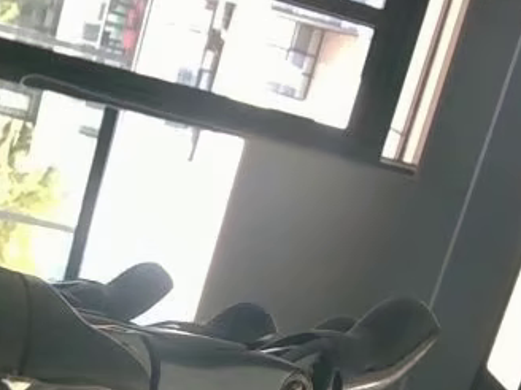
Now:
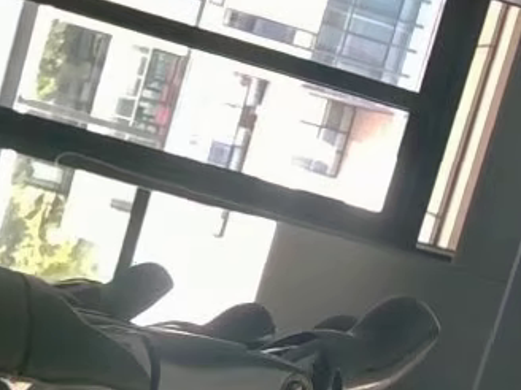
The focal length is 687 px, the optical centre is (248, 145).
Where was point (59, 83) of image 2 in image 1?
[21, 7]
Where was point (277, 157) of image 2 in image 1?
[245, 81]
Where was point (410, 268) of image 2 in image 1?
[374, 182]
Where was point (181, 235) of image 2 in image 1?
[152, 158]
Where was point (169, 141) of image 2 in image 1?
[136, 64]
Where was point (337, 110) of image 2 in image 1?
[305, 33]
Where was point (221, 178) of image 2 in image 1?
[190, 98]
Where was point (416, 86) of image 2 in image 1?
[382, 3]
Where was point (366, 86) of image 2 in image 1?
[333, 4]
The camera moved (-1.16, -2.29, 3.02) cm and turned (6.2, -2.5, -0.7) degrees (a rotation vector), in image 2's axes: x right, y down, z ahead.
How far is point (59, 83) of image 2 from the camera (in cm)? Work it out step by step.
Same point in image 1: (21, 7)
Lens distortion: small
Corrected for the turn = (21, 7) rotated by (-6.2, 2.5, 0.7) degrees = (58, 82)
Parallax in x = 58 - 59 = -1 px, too small to triangulate
Depth ~ 280.5 cm
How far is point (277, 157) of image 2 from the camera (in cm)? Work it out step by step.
Same point in image 1: (245, 81)
Lens distortion: small
Corrected for the turn = (245, 81) rotated by (-6.2, 2.5, 0.7) degrees = (275, 156)
Parallax in x = 275 - 277 = -2 px, too small to triangulate
Depth ~ 275.8 cm
